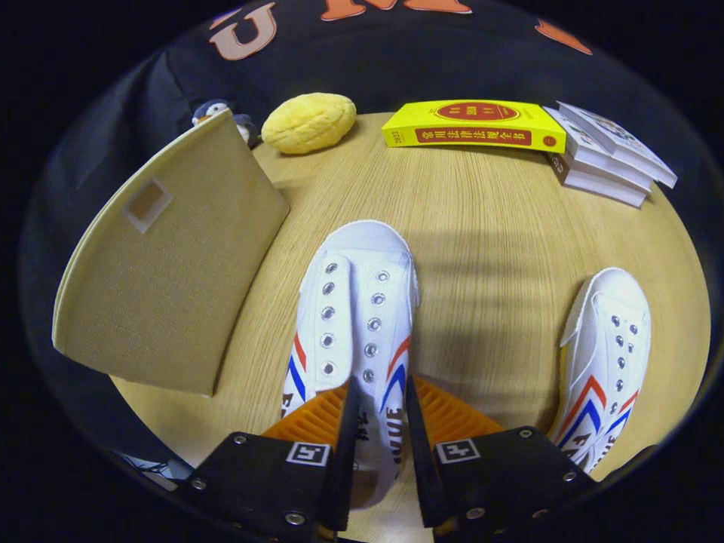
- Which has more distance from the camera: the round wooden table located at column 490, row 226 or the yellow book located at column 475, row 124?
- the yellow book
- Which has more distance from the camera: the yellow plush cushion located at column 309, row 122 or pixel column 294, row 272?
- the yellow plush cushion located at column 309, row 122
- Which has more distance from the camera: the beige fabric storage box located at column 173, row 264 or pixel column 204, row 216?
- pixel column 204, row 216
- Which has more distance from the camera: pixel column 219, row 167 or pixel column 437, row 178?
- pixel column 437, row 178
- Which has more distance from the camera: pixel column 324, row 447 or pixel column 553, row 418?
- pixel column 553, row 418
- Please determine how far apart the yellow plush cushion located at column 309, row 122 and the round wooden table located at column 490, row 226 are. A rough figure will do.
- 32 cm
